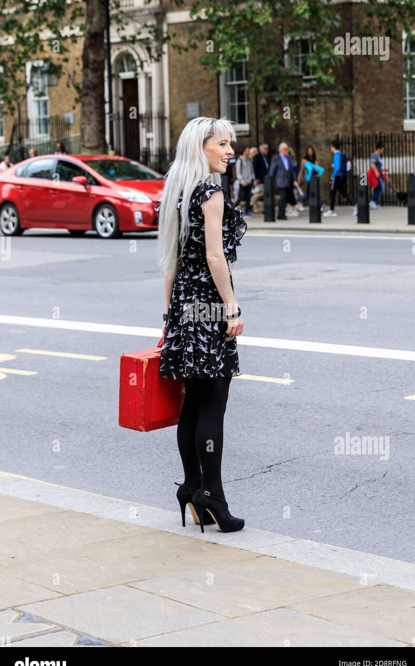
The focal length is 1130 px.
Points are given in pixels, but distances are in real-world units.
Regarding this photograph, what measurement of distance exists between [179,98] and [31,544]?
3111cm

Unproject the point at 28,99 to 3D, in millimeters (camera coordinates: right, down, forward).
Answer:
(-6409, -8396, 40767)

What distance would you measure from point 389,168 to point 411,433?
84.1ft

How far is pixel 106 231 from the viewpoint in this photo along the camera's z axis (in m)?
21.7

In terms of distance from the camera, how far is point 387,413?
7.51 m

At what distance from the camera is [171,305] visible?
5271 mm

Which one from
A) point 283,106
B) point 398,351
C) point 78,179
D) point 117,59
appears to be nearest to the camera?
point 398,351

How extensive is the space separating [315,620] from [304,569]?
25.7 inches

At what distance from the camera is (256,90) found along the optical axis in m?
29.4

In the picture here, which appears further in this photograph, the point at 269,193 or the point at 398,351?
the point at 269,193

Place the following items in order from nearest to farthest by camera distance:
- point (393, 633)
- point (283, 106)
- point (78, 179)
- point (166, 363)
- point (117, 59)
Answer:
point (393, 633) → point (166, 363) → point (78, 179) → point (283, 106) → point (117, 59)

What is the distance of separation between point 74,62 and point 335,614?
37259 millimetres

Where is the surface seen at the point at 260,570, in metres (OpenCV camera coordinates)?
(0.22, 0.97, 4.63)

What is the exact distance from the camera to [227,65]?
2585cm

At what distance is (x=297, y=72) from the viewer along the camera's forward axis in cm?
3143

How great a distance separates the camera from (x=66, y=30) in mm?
39176

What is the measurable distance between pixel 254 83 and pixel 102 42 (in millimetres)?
4308

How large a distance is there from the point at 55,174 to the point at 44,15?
11963mm

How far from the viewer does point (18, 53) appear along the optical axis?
30.8 meters

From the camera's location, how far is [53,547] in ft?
16.3

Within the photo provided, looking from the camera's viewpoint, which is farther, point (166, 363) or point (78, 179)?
point (78, 179)

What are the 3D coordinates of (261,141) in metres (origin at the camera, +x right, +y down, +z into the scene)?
(1.54, -5.52, 32.73)

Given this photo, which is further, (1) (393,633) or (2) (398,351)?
(2) (398,351)
